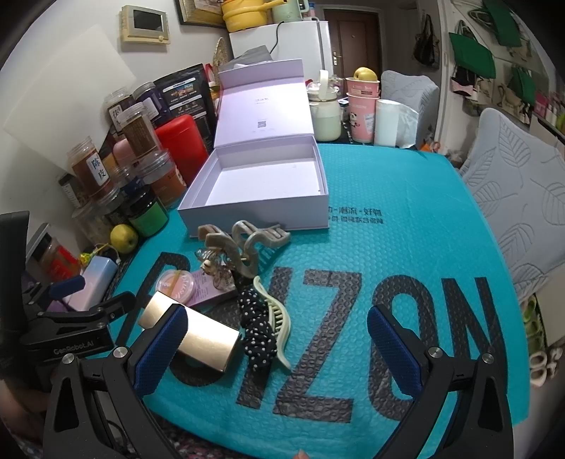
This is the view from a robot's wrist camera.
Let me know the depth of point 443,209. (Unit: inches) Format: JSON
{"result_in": 11.7}
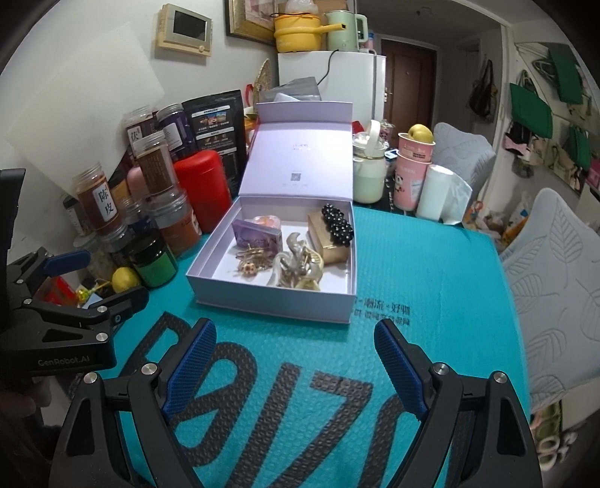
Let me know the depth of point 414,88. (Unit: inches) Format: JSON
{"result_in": 99.1}
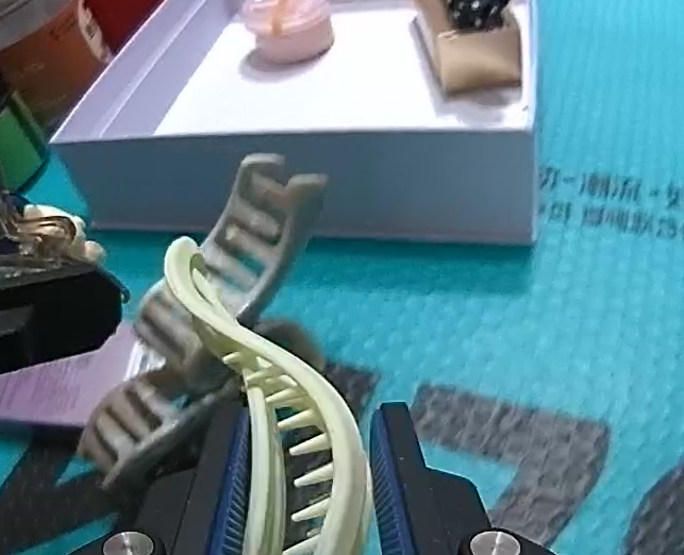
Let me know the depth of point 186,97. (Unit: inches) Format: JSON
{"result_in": 15.3}
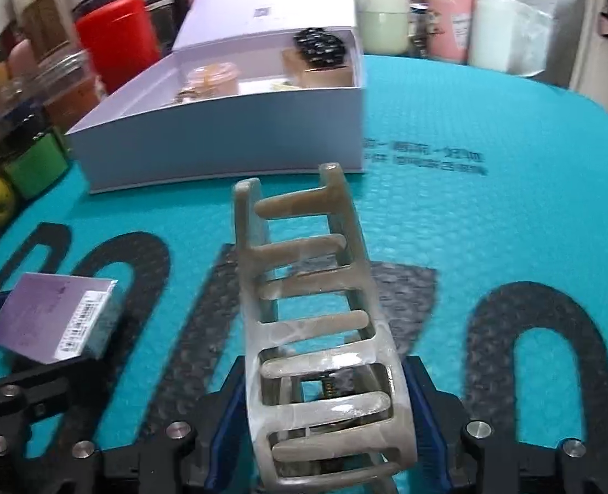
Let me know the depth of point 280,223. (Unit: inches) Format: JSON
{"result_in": 7.3}
